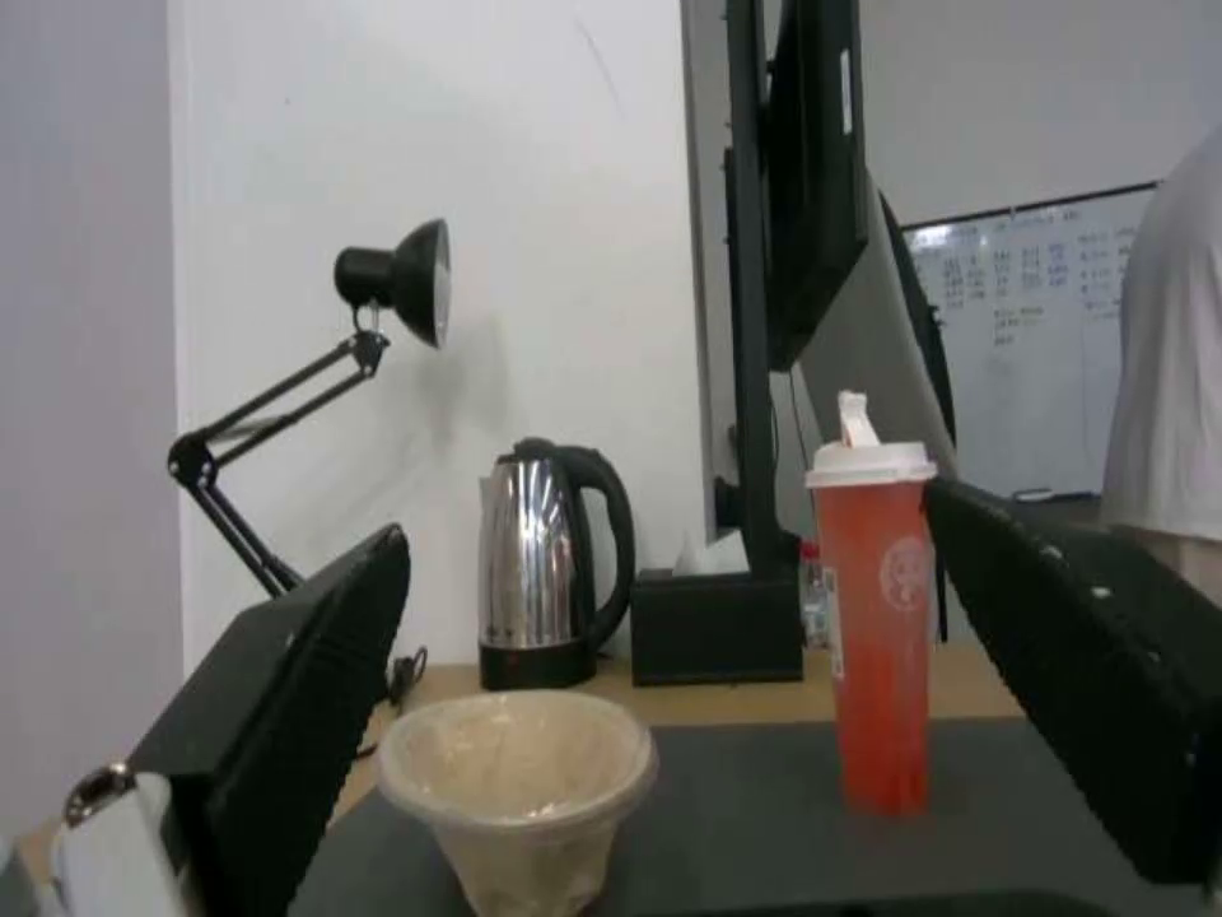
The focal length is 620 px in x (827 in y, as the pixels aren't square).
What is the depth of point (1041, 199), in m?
2.587
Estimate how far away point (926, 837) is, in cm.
38.8
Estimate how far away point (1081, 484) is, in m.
2.542
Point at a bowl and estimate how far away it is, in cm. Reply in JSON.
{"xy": [523, 781], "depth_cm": 41.6}
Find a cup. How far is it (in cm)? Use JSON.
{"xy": [867, 488], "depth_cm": 40.7}
